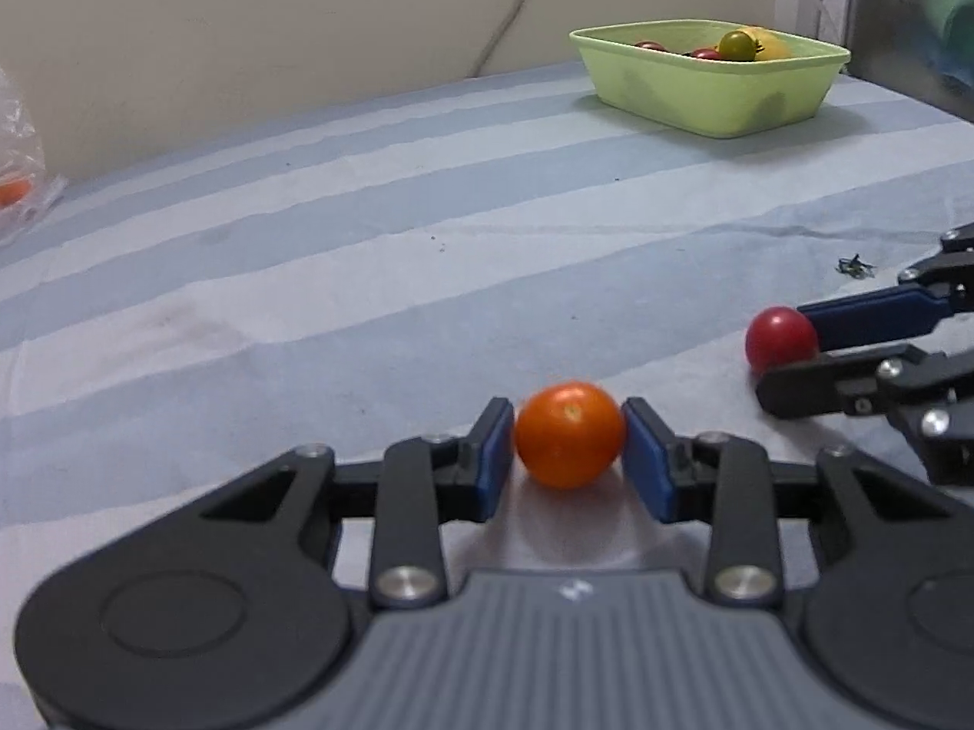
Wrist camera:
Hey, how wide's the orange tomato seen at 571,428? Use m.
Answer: 0.027 meters.
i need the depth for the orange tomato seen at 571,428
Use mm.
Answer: 132 millimeters.
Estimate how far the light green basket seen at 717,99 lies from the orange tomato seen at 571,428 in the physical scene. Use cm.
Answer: 25.6 centimeters.
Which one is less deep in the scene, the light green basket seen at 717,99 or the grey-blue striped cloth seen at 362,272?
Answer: The grey-blue striped cloth.
